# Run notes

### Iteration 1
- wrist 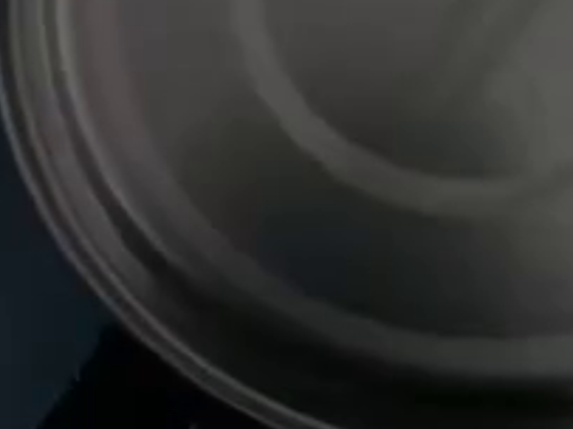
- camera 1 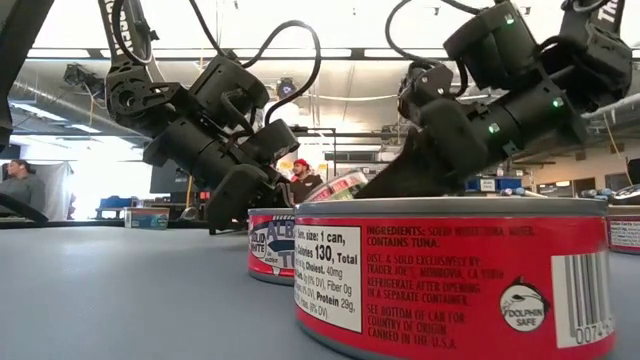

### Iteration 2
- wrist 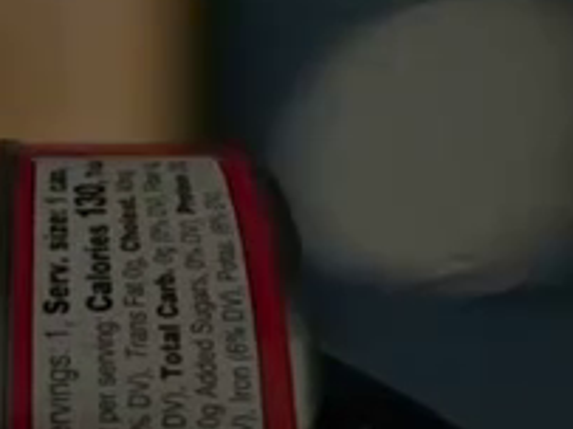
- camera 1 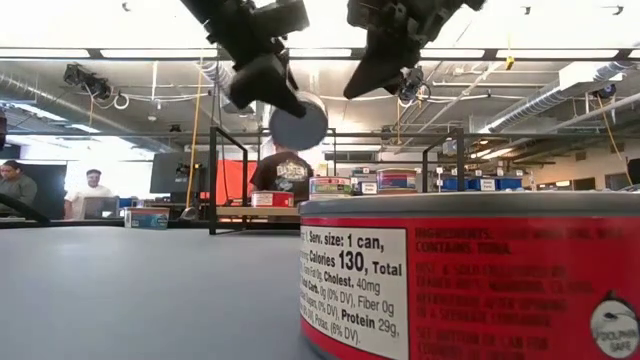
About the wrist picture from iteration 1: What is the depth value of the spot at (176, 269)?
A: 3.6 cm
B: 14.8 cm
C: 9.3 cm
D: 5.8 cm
C
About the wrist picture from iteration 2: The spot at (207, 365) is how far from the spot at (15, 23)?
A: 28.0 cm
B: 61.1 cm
A
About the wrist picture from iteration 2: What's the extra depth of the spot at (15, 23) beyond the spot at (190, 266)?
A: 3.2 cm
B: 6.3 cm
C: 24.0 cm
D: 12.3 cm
C
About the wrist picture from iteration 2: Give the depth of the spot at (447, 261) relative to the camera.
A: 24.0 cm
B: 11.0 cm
A
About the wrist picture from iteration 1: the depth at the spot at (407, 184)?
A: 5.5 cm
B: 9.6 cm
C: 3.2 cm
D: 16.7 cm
B
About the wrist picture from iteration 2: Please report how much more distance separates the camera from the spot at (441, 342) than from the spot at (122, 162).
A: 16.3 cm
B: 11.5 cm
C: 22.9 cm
A
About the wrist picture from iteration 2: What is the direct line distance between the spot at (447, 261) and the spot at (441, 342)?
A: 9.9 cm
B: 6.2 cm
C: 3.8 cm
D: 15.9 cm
C
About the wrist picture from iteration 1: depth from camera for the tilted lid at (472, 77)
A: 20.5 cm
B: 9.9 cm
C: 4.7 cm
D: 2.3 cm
B
